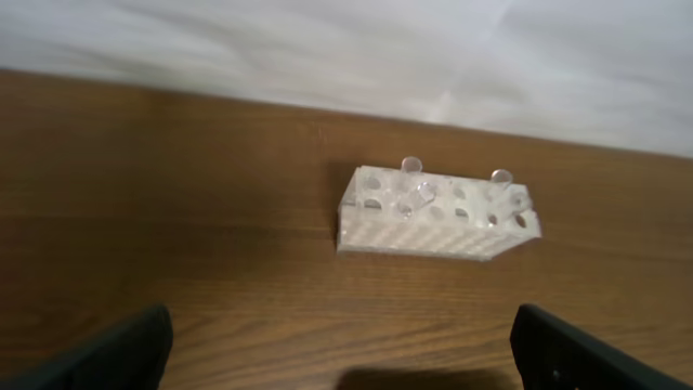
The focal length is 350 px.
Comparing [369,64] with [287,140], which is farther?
[287,140]

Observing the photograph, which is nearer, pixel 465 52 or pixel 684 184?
pixel 465 52

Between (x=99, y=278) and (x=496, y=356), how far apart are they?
15.73 inches

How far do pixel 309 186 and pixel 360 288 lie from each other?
0.129 m

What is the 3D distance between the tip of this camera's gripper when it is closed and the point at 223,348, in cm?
26.7

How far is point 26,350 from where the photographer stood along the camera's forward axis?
28.8 cm

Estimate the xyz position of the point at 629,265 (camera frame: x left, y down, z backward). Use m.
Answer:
(-0.375, 0.091, -0.450)

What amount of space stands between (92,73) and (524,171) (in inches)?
22.14

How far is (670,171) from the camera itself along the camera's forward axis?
1.793 feet

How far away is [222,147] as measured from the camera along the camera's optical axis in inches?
16.04

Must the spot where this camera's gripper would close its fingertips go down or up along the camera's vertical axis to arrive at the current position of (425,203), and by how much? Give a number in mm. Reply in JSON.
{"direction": "up", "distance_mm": 29}

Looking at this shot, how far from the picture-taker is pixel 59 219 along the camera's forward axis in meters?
0.338

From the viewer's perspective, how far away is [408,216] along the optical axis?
31.8 centimetres

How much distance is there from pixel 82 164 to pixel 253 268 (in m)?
0.213

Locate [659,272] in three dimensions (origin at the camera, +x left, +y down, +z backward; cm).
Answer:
(-41.9, 10.0, -45.6)

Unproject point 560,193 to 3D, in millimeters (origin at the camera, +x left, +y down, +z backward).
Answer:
(-305, -4, -482)

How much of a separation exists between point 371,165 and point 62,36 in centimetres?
35.9

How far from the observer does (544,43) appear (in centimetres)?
37.2

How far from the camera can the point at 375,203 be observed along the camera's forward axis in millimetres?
318

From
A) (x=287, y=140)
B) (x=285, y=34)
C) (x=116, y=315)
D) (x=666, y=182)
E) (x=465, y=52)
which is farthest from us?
(x=666, y=182)

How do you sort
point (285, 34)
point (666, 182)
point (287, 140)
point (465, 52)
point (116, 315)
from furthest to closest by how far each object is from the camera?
point (666, 182) > point (287, 140) > point (465, 52) > point (285, 34) > point (116, 315)

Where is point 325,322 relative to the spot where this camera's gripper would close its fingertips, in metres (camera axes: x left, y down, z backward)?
(0.015, 0.089, -0.250)

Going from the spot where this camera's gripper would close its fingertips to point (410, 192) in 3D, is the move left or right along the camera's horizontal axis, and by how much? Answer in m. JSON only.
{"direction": "right", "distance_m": 0.065}

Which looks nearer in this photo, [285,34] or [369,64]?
[285,34]

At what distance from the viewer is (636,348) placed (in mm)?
400

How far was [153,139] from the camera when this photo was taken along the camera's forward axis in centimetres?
39.4

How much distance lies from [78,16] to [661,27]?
0.581 metres
